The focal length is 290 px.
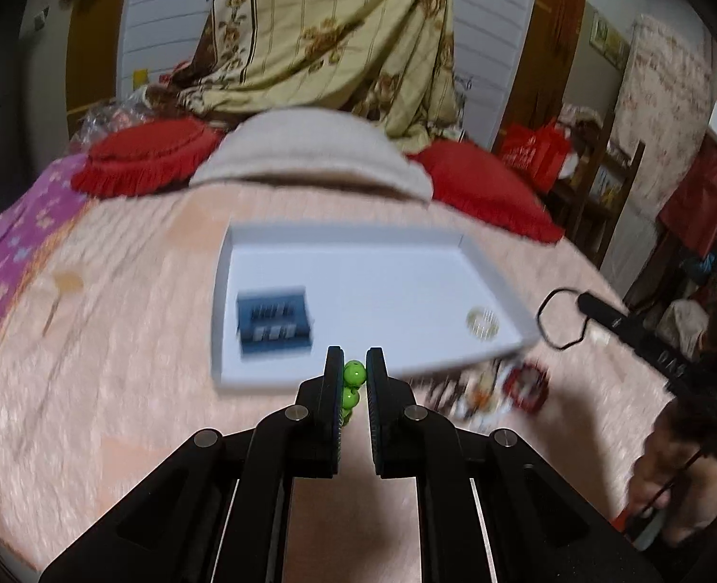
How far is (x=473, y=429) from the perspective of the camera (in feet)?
0.655

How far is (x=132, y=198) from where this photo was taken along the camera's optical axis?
344 millimetres

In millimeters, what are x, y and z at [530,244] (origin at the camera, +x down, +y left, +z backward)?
(-86, -317, -470)

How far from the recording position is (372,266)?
0.322 meters

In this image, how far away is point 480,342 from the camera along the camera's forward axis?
0.882ft

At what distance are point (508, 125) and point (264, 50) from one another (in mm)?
1007

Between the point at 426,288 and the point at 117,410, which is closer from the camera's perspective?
the point at 117,410

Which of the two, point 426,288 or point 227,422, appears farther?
point 426,288

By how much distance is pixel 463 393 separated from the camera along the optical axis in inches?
8.53

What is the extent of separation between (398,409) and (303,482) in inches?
4.72

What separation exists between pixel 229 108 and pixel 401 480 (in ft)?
2.779

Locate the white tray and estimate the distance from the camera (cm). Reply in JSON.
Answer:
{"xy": [494, 281], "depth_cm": 32.6}

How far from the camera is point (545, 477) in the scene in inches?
1.88

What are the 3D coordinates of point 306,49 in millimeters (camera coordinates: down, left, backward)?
(-706, 148, -633)

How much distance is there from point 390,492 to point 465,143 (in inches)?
26.75

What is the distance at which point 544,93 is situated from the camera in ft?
2.755

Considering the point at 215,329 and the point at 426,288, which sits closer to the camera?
the point at 215,329

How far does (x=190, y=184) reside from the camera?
0.372 metres
